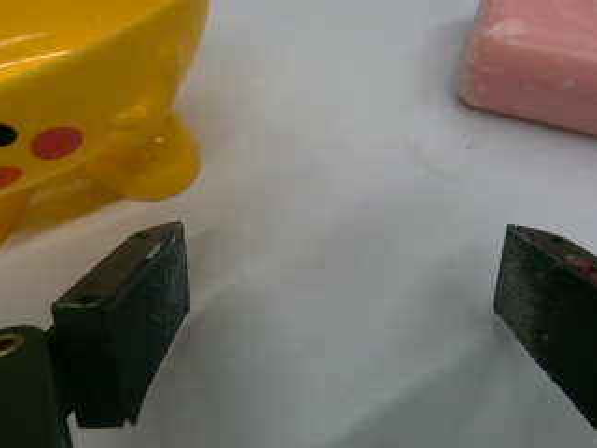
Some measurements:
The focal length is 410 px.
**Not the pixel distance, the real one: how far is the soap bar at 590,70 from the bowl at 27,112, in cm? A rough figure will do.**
14 cm.

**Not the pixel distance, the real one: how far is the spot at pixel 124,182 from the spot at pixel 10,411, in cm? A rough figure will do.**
8 cm.

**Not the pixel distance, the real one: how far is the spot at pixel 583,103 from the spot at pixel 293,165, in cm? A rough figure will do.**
9 cm.

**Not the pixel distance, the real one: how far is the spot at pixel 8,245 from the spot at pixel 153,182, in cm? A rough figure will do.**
5 cm.

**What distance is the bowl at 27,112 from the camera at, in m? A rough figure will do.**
0.07 m.

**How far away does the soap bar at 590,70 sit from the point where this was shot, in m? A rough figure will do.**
0.11 m.

